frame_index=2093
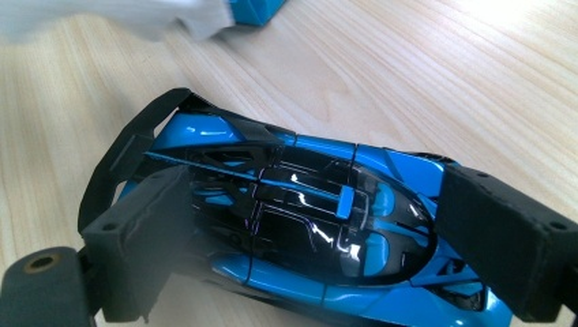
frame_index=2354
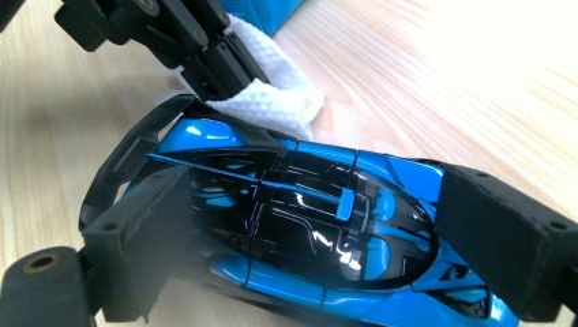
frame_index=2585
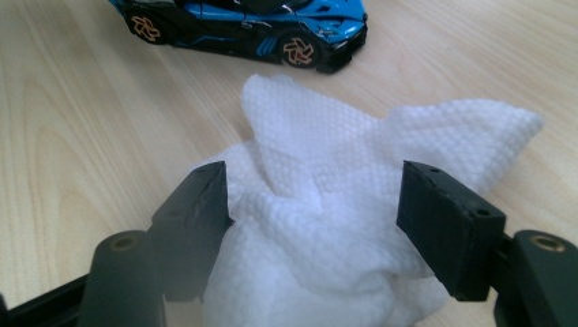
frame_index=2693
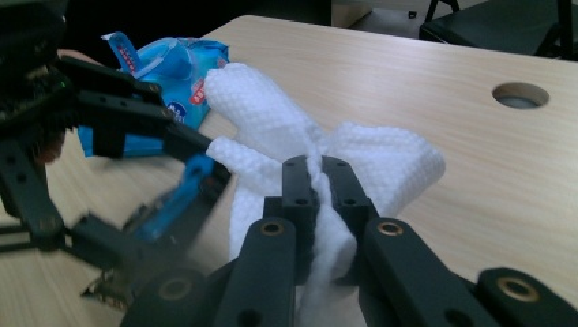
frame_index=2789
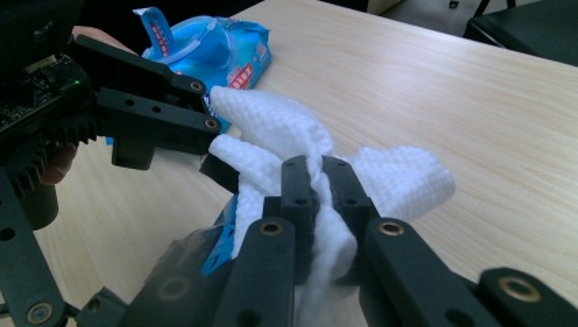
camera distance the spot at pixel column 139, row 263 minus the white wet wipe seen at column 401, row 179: 143 mm
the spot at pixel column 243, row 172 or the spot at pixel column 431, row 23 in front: the spot at pixel column 243, row 172
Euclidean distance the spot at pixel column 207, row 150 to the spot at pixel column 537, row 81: 367 mm
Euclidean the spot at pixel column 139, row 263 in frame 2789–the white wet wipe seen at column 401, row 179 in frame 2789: 229 mm
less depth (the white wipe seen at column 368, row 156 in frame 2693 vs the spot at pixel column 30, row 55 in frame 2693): the white wipe seen at column 368, row 156 in frame 2693
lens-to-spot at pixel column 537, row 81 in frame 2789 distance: 317 mm
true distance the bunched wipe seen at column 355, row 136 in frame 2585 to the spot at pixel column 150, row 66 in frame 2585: 124 mm
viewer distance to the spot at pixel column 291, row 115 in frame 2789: 109 mm
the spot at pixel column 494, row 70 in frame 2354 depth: 177 mm
